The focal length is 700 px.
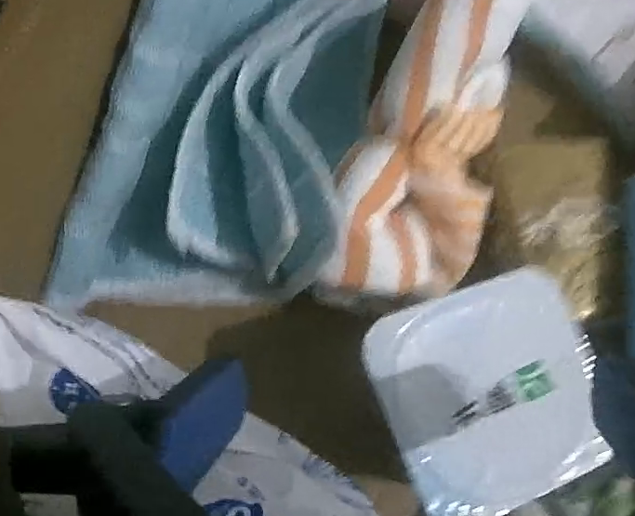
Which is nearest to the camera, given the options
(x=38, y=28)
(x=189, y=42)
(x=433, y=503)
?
(x=38, y=28)

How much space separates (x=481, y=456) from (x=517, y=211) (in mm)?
99

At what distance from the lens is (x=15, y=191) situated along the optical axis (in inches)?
6.66

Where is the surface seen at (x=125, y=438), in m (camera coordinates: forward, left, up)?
(0.096, 0.028, -0.026)

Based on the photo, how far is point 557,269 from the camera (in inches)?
9.37

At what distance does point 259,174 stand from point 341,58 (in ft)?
0.187

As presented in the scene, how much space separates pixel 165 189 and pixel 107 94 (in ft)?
0.113

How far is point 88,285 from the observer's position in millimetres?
209

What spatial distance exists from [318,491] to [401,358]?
0.052 m

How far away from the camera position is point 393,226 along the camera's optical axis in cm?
22.3

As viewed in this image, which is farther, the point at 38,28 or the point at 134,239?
the point at 134,239

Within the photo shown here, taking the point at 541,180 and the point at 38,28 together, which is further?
the point at 541,180

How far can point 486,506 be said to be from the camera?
17.6 centimetres

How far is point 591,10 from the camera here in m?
0.268

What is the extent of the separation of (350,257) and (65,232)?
0.087 metres

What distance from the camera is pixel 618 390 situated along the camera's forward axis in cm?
11.6

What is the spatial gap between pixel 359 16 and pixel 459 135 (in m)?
0.055

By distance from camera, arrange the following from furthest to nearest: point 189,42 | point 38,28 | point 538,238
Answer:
point 538,238 > point 189,42 > point 38,28

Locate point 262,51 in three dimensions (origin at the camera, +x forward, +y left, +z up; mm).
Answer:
(216, 19, 65)

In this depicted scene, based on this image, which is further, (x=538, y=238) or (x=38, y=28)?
(x=538, y=238)

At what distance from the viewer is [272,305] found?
0.236m

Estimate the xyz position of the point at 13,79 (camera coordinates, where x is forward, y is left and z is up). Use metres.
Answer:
(0.150, 0.073, 0.040)

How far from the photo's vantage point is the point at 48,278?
0.662 ft
